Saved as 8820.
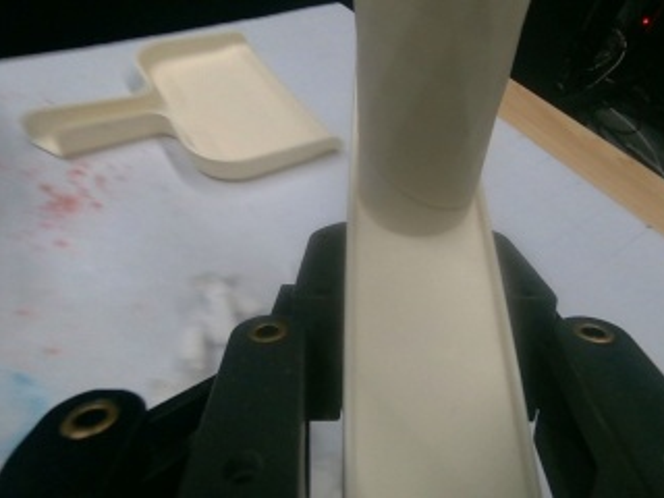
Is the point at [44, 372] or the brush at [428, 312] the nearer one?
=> The brush at [428, 312]
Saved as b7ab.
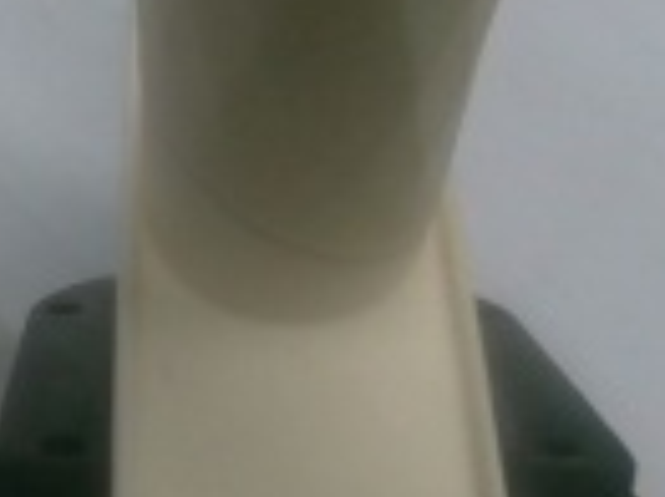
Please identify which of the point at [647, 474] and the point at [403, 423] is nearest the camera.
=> The point at [403, 423]
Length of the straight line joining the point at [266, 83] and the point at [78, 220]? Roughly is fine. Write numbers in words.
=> Eleven centimetres
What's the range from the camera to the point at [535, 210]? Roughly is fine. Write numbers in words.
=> Twenty-two centimetres
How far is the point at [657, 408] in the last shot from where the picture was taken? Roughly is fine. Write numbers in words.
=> Twenty centimetres
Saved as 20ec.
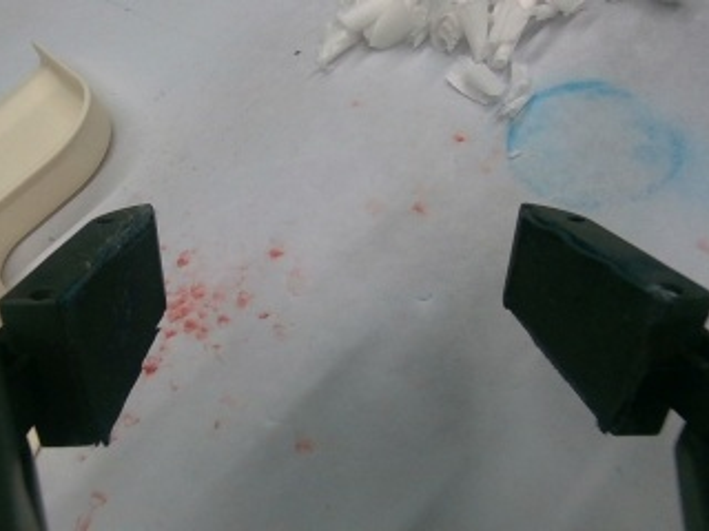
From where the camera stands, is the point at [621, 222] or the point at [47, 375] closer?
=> The point at [47, 375]
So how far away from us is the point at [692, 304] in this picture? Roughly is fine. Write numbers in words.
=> Seven centimetres
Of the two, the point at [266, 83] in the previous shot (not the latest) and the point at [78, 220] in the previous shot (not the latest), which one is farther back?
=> The point at [78, 220] in the previous shot (not the latest)
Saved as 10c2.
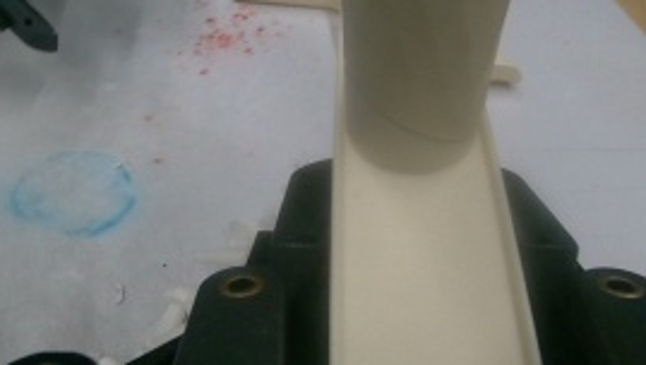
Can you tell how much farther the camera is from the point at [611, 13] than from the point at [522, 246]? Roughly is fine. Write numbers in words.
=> Thirty-three centimetres
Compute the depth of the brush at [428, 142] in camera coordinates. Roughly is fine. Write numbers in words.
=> Nine centimetres
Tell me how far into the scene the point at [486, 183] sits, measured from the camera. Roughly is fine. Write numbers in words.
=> Nine centimetres
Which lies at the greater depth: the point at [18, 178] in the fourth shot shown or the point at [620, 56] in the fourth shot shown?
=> The point at [620, 56] in the fourth shot shown
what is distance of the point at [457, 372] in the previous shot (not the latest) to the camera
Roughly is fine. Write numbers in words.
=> Twelve centimetres
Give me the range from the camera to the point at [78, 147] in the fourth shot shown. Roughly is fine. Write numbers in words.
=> Twenty-four centimetres
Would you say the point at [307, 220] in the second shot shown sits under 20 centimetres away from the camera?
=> Yes
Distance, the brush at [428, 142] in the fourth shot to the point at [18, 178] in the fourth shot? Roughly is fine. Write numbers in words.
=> Twenty centimetres
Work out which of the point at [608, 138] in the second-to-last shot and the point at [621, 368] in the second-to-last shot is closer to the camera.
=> The point at [621, 368] in the second-to-last shot
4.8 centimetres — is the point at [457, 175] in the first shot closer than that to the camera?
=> No
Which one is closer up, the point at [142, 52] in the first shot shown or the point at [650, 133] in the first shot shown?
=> The point at [142, 52] in the first shot shown
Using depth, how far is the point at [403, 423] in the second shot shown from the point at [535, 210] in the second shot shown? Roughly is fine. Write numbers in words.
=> Fourteen centimetres
